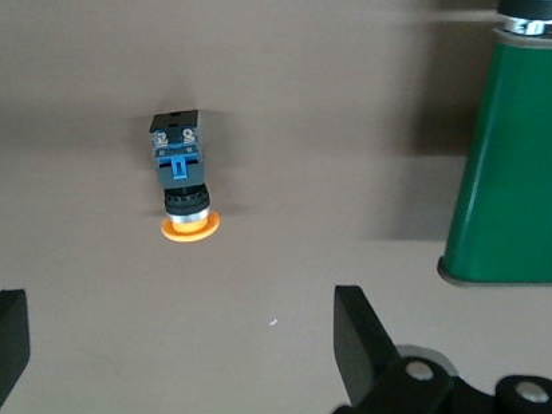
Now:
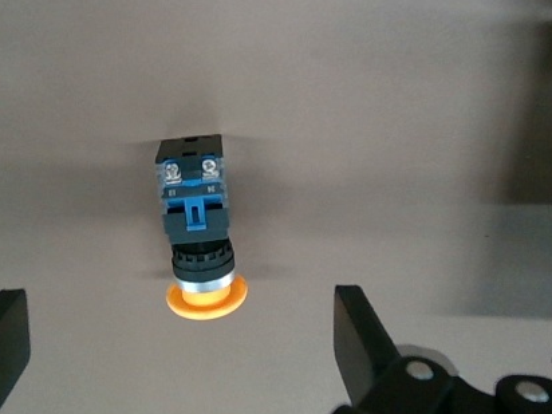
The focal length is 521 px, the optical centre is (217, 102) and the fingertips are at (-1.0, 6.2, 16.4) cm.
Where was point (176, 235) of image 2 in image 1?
[166, 182]
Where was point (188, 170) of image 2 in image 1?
[173, 137]
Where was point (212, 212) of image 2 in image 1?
[191, 166]
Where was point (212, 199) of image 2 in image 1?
[190, 156]
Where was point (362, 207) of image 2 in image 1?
[304, 160]
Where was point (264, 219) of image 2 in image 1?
[231, 169]
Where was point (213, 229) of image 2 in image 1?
[192, 178]
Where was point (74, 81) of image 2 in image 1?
[88, 73]
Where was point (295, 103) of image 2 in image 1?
[251, 85]
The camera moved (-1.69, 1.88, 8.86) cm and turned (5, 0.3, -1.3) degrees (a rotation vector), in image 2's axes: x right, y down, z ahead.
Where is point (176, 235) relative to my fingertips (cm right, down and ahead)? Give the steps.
Match in image 1: (166, 182)
Lens distortion: small
With the camera's turn undone = (166, 182) rotated by (-5, -0.3, 1.3) degrees = (160, 228)
Disparity in x = 160 − 176 = -16 px
Pixels from centre = 160 − 217 = -57 px
Depth = (focal length × move right − pixels from centre × move ahead) / disparity = (521 × (-1.69) − (-57) × 8.86) / (-16) = (-880.49 − (-505.02)) / (-16) = -375.47 / (-16) = 23.5 cm
Right of the camera = (x − centre x) × depth / focal length = (176 − 217) × 23.5 / 521 = -1.8 cm
Down from the camera = (y − centre y) × depth / focal length = (235 − 102) × 23.5 / 521 = 6.0 cm
From the fingertips = (right, down, depth) − fingertips = (-1.8, 6.0, 23.5) − (-1.0, 6.2, 16.4) = (-0.8, -0.2, 7.1) cm
If I closed now, would that point be between the fingertips? no
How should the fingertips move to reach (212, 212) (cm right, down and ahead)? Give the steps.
Match in image 1: (191, 166)
Lens distortion: small
With the camera's turn undone = (191, 166) rotated by (-5, -0.3, 1.3) degrees = (186, 212)
Disparity in x = 186 − 212 = -26 px
Pixels from centre = 186 − 217 = -31 px
Depth = (focal length × move right − pixels from centre × move ahead) / disparity = (521 × (-1.69) − (-31) × 8.86) / (-26) = (-880.49 − (-274.66)) / (-26) = -605.83 / (-26) = 23.3 cm
Right of the camera = (x − centre x) × depth / focal length = (212 − 217) × 23.3 / 521 = -0.2 cm
Down from the camera = (y − centre y) × depth / focal length = (212 − 102) × 23.3 / 521 = 4.9 cm
From the fingertips = (right, down, depth) − fingertips = (-0.2, 4.9, 23.3) − (-1.0, 6.2, 16.4) = (0.8, -1.3, 6.9) cm
If I closed now, would that point be between the fingertips? no
